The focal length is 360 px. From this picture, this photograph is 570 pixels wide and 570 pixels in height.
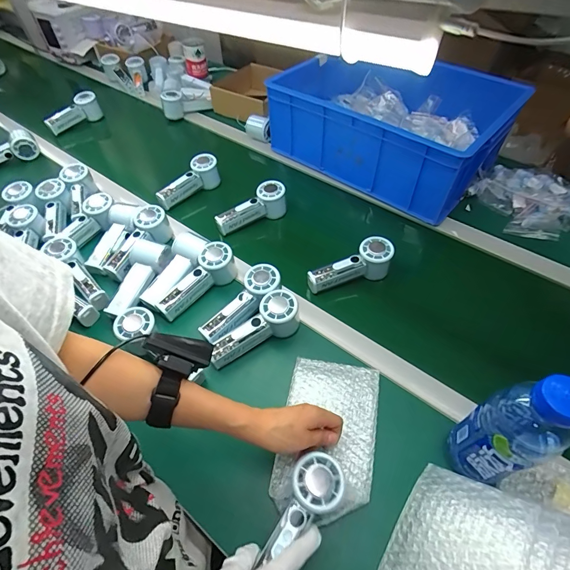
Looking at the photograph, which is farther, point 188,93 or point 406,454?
point 188,93

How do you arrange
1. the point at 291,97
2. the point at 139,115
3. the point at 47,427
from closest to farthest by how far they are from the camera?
the point at 47,427 < the point at 291,97 < the point at 139,115

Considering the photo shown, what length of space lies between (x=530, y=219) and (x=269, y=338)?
558mm

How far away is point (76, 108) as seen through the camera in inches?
37.95

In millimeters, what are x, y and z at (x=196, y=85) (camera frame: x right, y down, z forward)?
(-256, -582, 1033)

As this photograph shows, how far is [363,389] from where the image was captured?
0.50 meters

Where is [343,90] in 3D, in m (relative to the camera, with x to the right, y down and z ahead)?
(0.153, -0.512, 0.936)

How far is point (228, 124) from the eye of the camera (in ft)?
3.12

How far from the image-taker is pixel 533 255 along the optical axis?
64.4 cm

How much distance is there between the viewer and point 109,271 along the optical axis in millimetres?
630

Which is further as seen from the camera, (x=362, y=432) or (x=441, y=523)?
(x=362, y=432)

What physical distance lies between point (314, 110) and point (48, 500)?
745 mm

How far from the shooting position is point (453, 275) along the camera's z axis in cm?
73.0

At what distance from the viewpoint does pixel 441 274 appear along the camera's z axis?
0.73 m

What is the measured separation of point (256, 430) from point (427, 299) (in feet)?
1.71

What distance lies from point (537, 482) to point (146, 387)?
0.47 meters

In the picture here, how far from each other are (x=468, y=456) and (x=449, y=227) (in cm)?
44.7

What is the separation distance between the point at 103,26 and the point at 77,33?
0.313 feet

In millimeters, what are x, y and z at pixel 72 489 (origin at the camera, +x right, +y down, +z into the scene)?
(-116, 112, 194)

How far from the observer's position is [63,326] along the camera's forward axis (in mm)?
326

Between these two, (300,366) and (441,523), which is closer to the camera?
(441,523)

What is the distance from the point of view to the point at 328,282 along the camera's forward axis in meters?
0.61

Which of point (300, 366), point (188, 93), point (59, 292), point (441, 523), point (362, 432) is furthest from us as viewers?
point (188, 93)
